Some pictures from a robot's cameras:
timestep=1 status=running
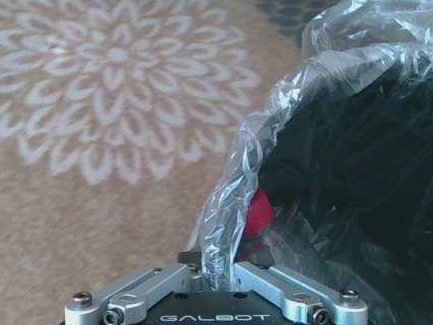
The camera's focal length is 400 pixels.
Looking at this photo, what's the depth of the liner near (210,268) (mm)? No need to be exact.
167 millimeters

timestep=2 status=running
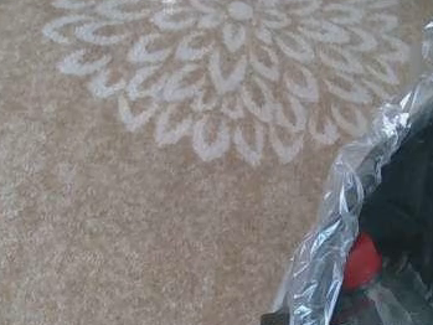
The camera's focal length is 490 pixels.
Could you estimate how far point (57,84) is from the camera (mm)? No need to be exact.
542 millimeters

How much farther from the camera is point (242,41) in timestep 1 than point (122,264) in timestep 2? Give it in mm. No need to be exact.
239 millimeters

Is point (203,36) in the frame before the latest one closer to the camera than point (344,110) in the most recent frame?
No

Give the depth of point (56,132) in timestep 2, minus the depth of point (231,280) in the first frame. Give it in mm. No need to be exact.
346 millimeters

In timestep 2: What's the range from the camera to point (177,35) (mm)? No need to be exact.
596 millimeters

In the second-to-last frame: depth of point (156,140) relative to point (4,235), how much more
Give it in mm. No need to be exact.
115 millimeters

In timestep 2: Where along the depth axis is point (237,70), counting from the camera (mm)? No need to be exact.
581 millimeters

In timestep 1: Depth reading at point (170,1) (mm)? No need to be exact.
692 millimeters

